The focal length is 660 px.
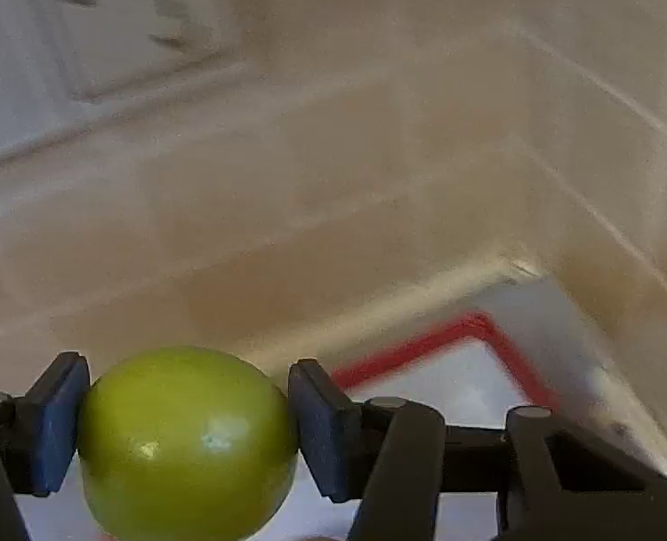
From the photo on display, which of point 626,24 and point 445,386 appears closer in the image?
point 626,24

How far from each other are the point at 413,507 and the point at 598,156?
286mm

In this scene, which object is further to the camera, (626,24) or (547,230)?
(547,230)

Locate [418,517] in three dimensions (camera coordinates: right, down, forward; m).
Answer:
(0.010, 0.027, 0.070)

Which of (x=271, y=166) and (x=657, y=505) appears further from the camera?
(x=271, y=166)

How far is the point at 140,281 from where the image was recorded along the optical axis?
0.336 metres

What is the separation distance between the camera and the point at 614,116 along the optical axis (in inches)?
11.39

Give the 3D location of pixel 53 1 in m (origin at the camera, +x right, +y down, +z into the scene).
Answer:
(-0.106, -0.105, 0.226)

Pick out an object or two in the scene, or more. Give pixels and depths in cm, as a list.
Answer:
- double white wall socket [29,56]: 23.6 cm
- green apple [186,449]: 11.3 cm

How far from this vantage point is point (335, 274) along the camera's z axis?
382 mm

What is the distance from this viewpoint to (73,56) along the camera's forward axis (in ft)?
0.801

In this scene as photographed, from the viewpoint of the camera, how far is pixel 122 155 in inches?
11.27

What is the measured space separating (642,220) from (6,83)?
295mm

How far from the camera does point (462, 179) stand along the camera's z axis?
1.223 ft

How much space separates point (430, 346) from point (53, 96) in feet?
0.724

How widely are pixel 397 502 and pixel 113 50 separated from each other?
9.13 inches

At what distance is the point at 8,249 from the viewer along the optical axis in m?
0.294

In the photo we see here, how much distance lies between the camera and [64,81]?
0.818 feet
